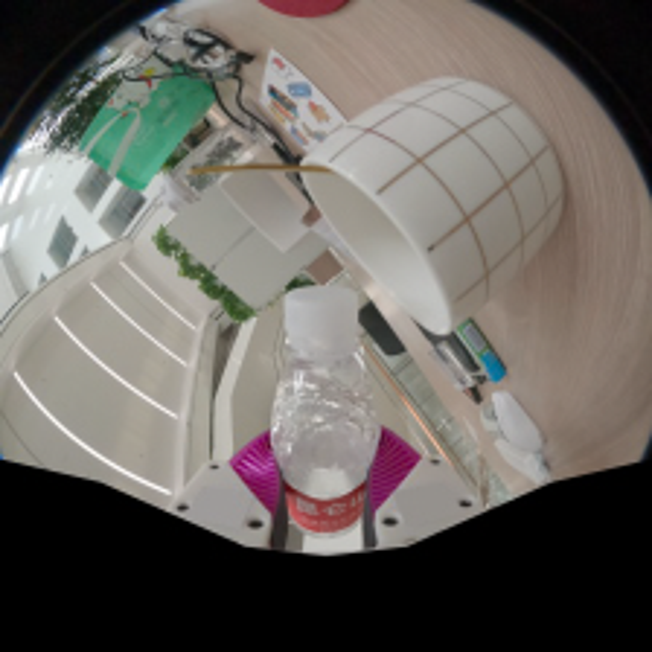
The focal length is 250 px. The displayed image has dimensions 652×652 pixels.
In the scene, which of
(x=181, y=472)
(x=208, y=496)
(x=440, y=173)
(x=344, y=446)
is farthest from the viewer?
(x=181, y=472)

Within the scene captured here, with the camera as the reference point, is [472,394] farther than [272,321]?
No

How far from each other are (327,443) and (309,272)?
302.9 cm

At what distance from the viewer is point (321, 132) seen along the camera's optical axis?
20.3cm

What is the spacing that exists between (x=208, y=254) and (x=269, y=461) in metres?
2.804

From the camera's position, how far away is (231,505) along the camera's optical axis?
67 mm

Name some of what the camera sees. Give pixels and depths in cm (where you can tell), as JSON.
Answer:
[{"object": "clear plastic bottle", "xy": [318, 408]}, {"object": "large white cup", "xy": [438, 176], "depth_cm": 4.7}, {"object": "pale table", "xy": [586, 295]}]

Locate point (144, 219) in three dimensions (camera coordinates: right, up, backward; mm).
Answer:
(-4261, 2434, -4338)

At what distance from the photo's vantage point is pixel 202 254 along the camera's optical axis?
2.447 meters

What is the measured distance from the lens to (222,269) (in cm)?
259.2

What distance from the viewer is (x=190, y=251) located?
2.388 m

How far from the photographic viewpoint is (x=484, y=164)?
4.5 cm

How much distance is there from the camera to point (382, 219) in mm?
115

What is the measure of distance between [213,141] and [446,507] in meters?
0.510

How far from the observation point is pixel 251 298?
2841 mm

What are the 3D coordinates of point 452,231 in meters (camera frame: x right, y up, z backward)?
(0.030, 0.022, -0.053)

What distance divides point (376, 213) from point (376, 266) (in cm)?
2.6

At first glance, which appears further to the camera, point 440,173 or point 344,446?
point 344,446
